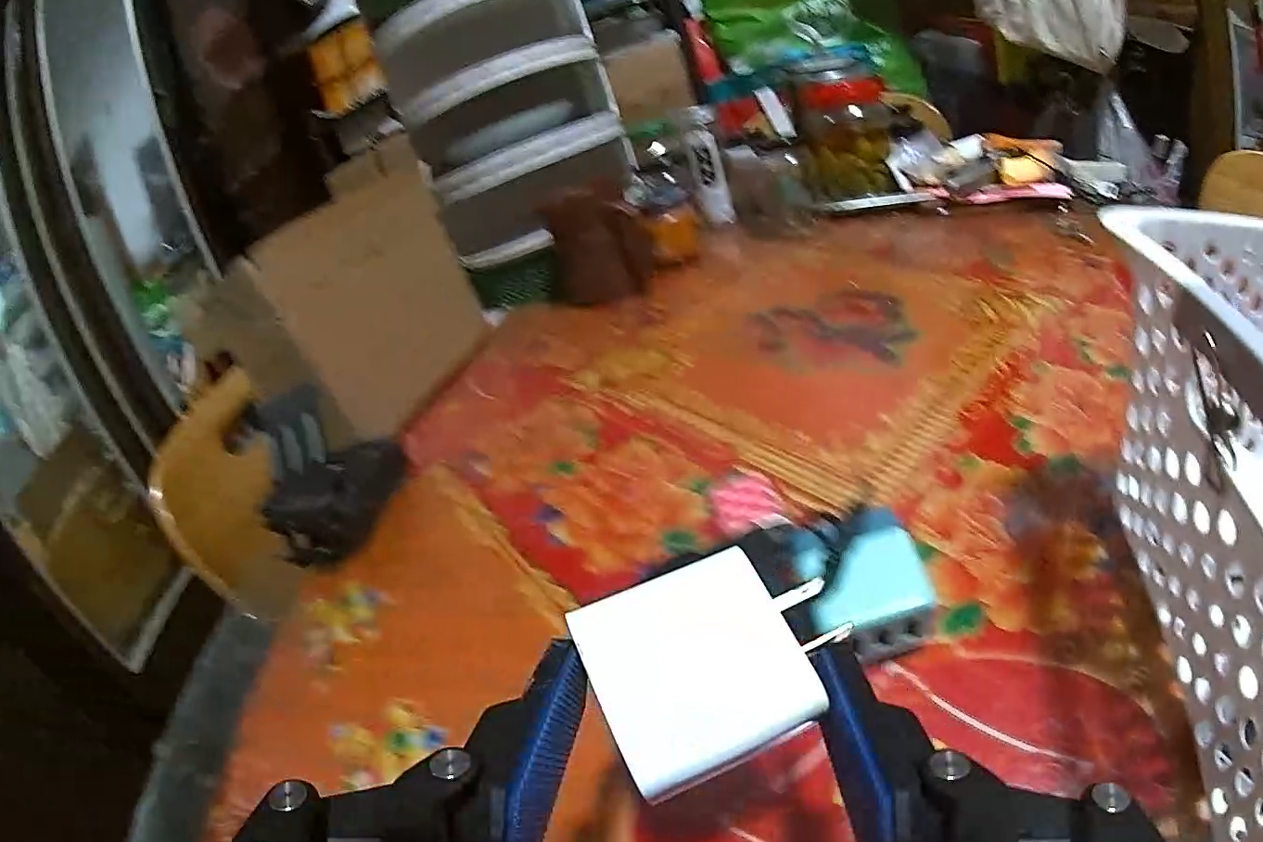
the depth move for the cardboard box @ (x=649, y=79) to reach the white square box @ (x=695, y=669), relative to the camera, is closer
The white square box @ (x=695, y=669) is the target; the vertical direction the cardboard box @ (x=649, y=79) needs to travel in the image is down.
